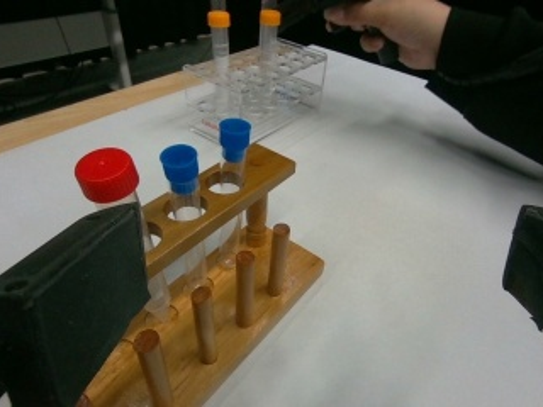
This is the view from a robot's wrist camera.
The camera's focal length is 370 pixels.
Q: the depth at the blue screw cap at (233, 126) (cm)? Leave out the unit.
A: 19.0
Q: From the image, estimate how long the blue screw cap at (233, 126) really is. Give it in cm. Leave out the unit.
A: 2.2
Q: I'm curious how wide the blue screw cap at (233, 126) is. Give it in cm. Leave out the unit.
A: 1.5
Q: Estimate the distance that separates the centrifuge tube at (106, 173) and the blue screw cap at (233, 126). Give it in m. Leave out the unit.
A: 0.073
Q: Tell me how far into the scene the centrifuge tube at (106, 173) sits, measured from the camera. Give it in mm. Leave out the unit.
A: 135
